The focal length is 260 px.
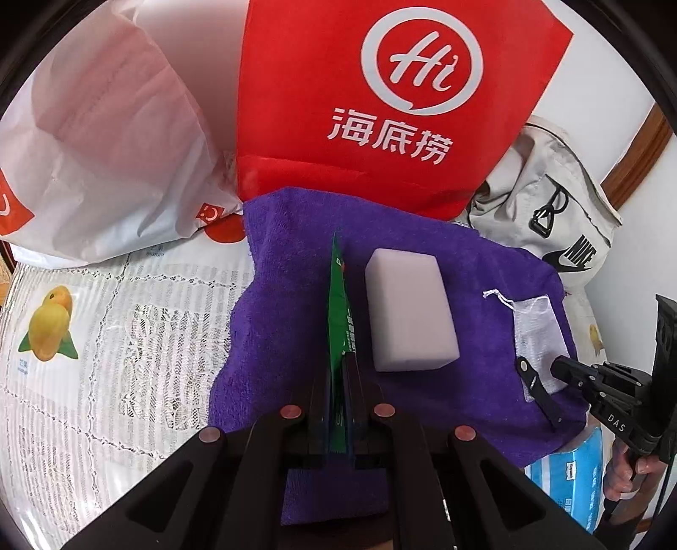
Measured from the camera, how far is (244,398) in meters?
0.11

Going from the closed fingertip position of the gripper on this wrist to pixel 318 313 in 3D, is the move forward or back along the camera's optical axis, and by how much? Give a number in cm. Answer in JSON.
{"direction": "forward", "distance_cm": 2.4}

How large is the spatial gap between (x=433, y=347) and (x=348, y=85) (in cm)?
17.5

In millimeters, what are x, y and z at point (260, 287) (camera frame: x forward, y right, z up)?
(140, -41, 3)

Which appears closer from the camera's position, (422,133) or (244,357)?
(244,357)

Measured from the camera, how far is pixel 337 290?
142mm

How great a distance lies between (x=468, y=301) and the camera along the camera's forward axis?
218 mm

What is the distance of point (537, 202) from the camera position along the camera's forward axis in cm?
20.9

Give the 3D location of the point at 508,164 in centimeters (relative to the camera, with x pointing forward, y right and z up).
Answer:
(21.1, 19.0, 14.2)

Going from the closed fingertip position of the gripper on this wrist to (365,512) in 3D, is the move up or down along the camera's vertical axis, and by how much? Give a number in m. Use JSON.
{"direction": "down", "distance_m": 0.073}

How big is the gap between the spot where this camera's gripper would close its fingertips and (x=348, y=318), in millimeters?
24

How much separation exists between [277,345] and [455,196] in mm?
210

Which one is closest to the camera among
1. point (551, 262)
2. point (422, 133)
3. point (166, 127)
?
point (166, 127)

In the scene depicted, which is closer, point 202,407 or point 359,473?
point 359,473

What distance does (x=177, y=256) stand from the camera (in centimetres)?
17.2

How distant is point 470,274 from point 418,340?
0.355ft

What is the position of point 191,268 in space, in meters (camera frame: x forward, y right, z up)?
(0.170, -0.105, 0.019)

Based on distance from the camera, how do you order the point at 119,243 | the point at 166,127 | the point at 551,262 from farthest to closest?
the point at 551,262, the point at 119,243, the point at 166,127

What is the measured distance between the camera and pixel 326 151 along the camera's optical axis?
172 millimetres

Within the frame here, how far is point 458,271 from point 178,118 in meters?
0.25

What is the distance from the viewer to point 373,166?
185 mm

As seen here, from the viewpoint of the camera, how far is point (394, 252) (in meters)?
0.17

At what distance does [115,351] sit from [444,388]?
234 millimetres

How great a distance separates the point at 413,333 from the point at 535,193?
22.7 cm

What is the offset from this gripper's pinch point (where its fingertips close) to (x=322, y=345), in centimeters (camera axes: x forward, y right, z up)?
(1.5, -0.7, 0.5)

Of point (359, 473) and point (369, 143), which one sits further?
point (369, 143)

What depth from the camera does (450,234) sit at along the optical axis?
20.6 centimetres
